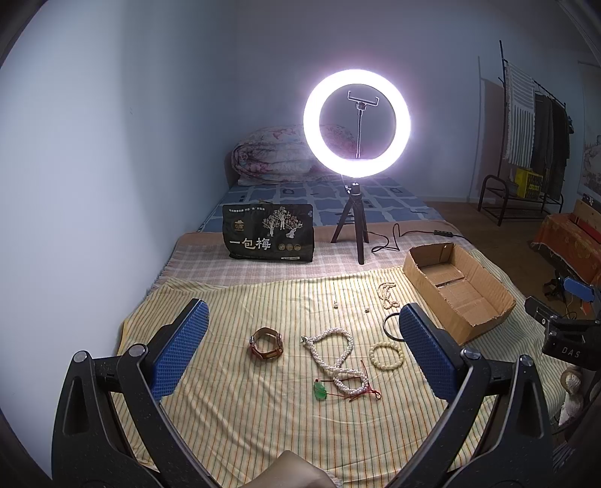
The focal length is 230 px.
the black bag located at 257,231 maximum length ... 24 centimetres
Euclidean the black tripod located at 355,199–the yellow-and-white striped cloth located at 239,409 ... 52 centimetres
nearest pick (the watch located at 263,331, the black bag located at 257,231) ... the watch
